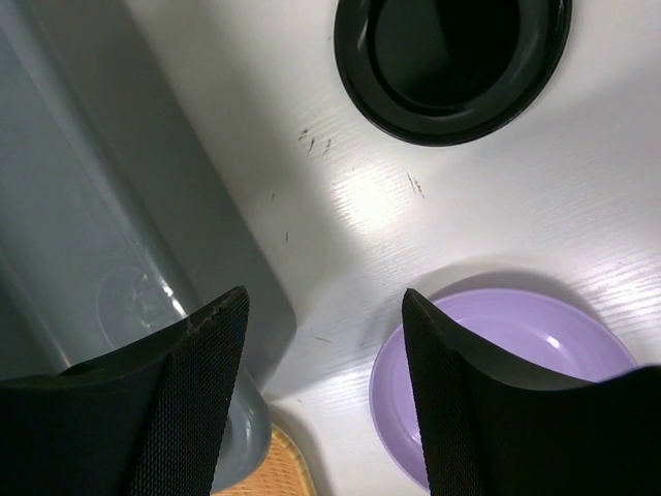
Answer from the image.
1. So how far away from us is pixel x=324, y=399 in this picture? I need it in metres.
The depth is 0.379 m.
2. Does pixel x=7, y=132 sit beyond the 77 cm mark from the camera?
no
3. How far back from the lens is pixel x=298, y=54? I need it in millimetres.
Maybe 311 mm.
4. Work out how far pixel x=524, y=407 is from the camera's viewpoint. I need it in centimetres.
Roughly 4.9 cm.
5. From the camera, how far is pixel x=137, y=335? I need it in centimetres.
42.5 cm or so.
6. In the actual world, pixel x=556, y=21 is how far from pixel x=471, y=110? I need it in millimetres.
Just about 69 mm.
